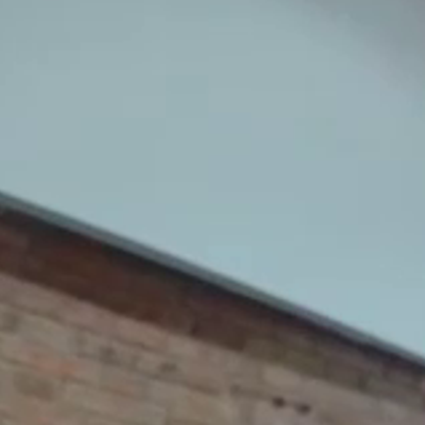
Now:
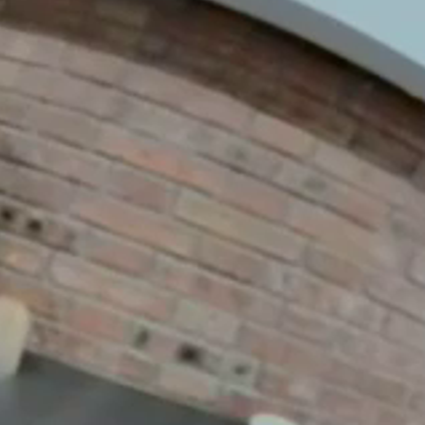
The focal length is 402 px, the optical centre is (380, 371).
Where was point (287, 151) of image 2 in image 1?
[144, 344]
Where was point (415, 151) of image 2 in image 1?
[241, 329]
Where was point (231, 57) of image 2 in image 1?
[94, 274]
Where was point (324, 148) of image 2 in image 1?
[172, 338]
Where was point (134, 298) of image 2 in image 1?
out of view
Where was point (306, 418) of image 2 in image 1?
out of view
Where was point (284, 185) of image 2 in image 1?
[145, 371]
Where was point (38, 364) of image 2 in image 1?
out of view
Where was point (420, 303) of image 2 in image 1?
out of view
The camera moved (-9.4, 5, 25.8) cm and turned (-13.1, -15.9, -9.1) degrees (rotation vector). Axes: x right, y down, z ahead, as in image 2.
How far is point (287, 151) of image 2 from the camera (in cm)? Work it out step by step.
In image 1: (144, 344)
Lens distortion: too large to triangulate
Estimated depth ~ 60.2 cm
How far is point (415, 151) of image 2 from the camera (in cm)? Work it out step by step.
In image 1: (241, 329)
Lens distortion: too large to triangulate
Estimated depth ~ 65.8 cm
